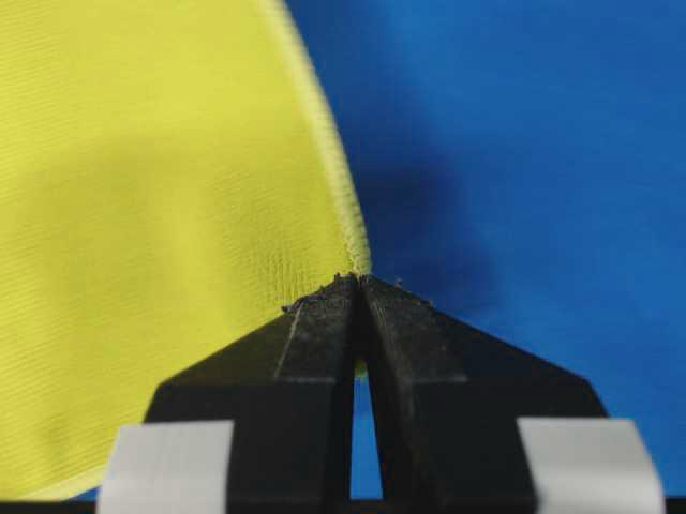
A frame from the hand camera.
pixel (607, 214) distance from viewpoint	0.246 m
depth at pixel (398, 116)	0.246 m
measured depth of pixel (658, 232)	0.246 m
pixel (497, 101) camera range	0.250 m
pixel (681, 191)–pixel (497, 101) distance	0.073 m
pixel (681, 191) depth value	0.249 m
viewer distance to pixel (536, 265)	0.241 m
